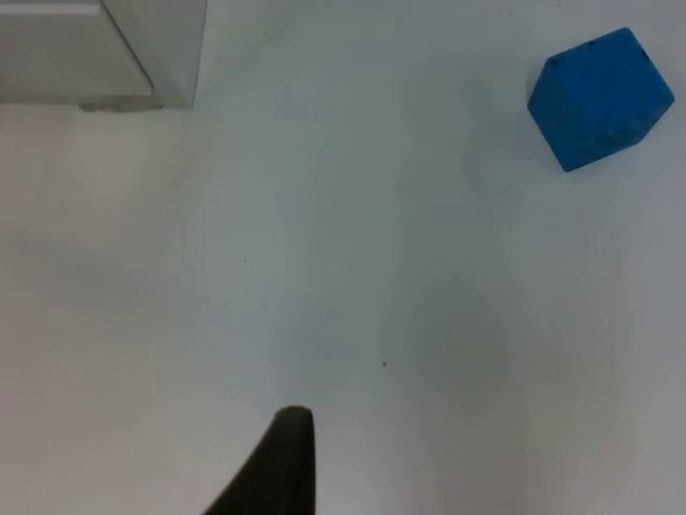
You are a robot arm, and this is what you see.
viewer distance to the table at pixel (354, 279): 37.6 cm
viewer distance to the blue block at pixel (600, 99): 34.5 cm
the spot at pixel (182, 197) distance to camera: 39.9 cm
lens-to-spot at pixel (312, 147) distance: 40.3 cm
